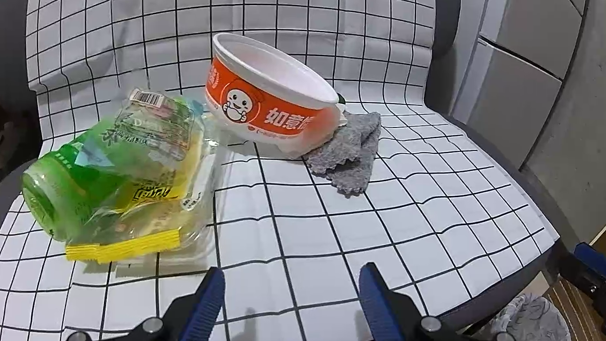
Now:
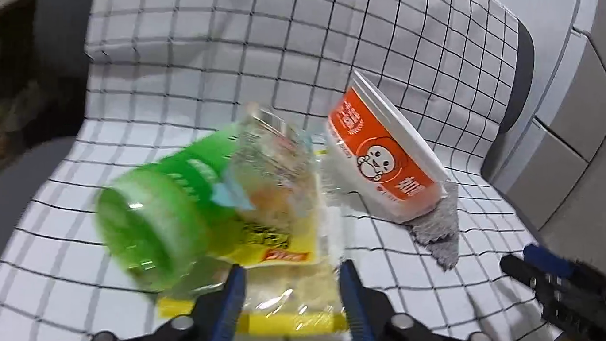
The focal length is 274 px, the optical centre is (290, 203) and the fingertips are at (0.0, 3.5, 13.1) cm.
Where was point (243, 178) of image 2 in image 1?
[107, 145]
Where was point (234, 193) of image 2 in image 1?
[93, 155]
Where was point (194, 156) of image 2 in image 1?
[76, 140]
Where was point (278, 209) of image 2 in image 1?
[141, 163]
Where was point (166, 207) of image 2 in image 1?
[51, 179]
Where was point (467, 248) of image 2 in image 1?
[387, 173]
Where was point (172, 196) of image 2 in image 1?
[55, 170]
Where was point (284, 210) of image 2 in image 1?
[148, 163]
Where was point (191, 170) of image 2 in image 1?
[68, 149]
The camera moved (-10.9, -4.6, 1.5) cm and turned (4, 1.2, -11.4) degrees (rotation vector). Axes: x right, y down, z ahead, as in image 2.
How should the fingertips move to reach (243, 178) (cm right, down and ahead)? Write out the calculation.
Match in image 1: (107, 145)
Lens distortion: too large to triangulate
Estimated depth ~ 16.2 cm
Right of the camera = (x - centre x) * depth / focal length = (243 - 290) * 16.2 / 274 = -2.8 cm
Down from the camera = (y - centre y) * depth / focal length = (178 - 203) * 16.2 / 274 = -1.5 cm
Offset = (right, down, depth) - fingertips = (-2.8, -1.5, 16.2) - (0.0, 3.5, 13.1) = (-2.8, -5.0, 3.1) cm
Would the fingertips close on that exact spot? no
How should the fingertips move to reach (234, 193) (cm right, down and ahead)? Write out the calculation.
Match in image 1: (93, 155)
Lens distortion: too large to triangulate
Estimated depth ~ 15.0 cm
Right of the camera = (x - centre x) * depth / focal length = (234 - 290) * 15.0 / 274 = -3.1 cm
Down from the camera = (y - centre y) * depth / focal length = (193 - 203) * 15.0 / 274 = -0.5 cm
Offset = (right, down, depth) - fingertips = (-3.1, -0.5, 15.0) - (0.0, 3.5, 13.1) = (-3.1, -4.0, 1.9) cm
Would the fingertips close on that exact spot? no
